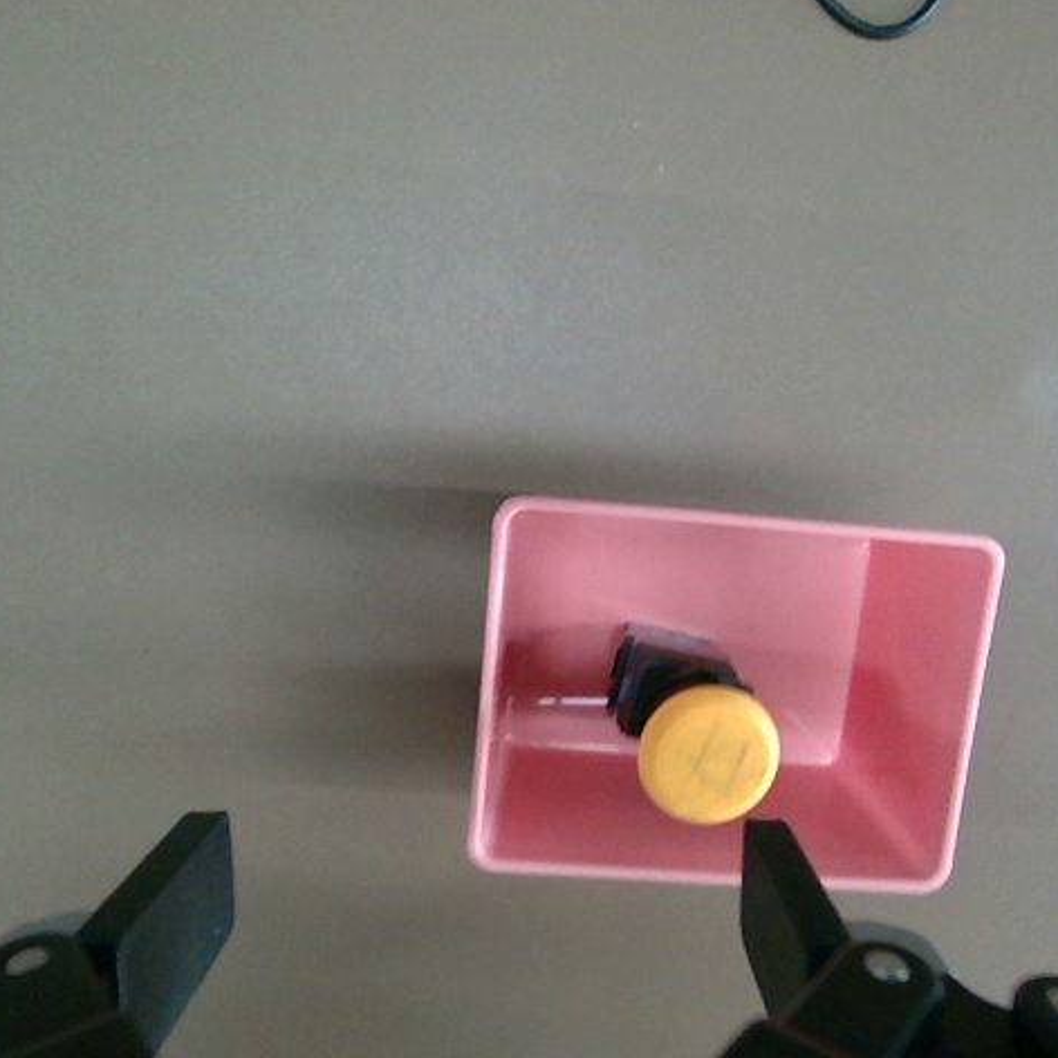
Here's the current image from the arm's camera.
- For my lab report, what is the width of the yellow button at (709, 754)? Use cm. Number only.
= 3.8
